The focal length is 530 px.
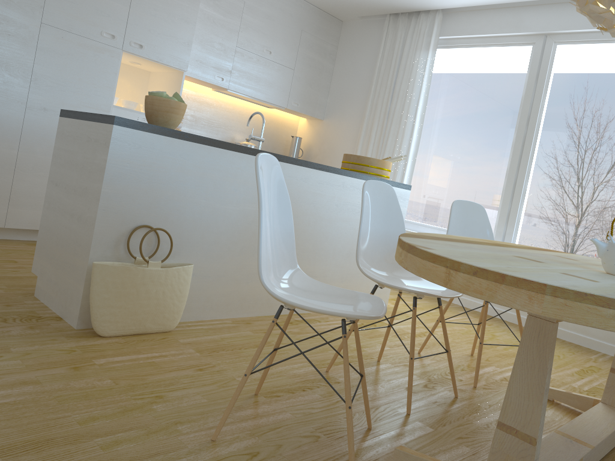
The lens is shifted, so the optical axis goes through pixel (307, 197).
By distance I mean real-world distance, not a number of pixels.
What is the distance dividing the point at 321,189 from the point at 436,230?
2121mm

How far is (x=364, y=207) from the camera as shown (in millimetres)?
2439

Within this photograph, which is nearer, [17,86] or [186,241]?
[186,241]

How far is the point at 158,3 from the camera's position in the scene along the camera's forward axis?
168 inches

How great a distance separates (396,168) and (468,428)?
3.39 metres

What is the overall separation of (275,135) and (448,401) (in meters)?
4.28

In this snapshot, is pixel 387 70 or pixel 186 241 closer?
pixel 186 241

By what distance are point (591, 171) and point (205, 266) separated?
3202mm

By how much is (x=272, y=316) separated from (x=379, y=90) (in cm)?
318

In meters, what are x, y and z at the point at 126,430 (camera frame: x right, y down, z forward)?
(-0.54, 0.70, 1.58)

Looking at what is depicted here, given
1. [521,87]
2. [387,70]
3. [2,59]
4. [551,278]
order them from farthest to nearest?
[387,70] > [521,87] > [2,59] > [551,278]

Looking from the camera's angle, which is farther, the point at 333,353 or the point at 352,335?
the point at 352,335

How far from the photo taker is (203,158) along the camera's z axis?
8.72 feet

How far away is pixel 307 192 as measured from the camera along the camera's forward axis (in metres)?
3.24

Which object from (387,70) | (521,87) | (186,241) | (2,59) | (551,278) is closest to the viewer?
(551,278)

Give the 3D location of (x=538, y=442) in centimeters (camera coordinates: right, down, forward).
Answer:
(63, 67, 145)

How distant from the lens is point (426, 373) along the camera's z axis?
8.77ft

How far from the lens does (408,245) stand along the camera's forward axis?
139 centimetres

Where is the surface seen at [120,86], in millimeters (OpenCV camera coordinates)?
(-1672, -986, 4752)

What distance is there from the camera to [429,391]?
2.43 metres

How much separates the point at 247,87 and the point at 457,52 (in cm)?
208

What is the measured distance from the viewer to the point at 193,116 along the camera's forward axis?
5345 millimetres

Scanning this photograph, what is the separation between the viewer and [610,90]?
4206 mm
